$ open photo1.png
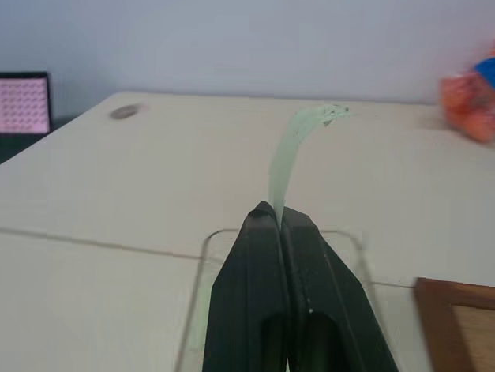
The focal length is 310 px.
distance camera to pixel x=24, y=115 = 24.7 in
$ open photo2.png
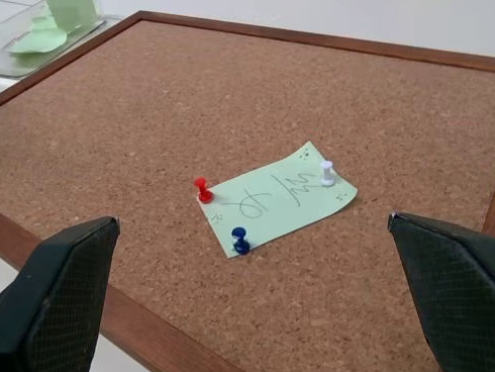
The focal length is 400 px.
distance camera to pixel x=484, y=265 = 2.8 in
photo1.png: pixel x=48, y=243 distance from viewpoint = 11.9 in
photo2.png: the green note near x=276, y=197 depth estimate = 8.5 in
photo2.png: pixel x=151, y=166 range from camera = 9.6 in
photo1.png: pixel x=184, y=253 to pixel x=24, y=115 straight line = 22.0 in
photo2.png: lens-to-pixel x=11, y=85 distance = 14.4 in
